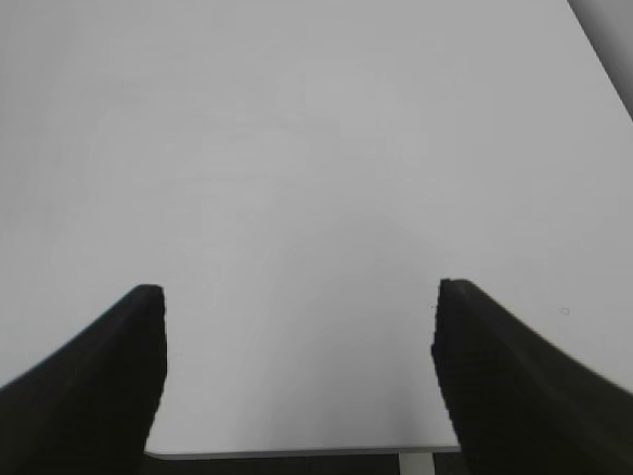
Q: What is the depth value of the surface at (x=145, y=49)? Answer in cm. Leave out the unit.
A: 53.4
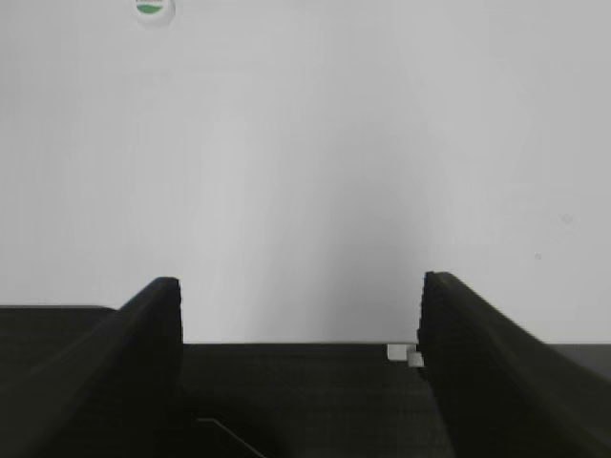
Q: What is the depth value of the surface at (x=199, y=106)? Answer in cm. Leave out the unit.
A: 37.0
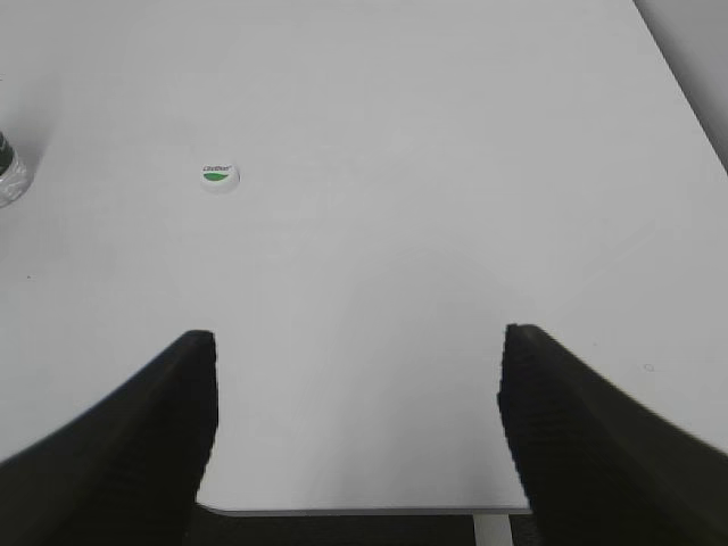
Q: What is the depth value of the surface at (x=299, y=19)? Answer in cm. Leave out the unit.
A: 62.8
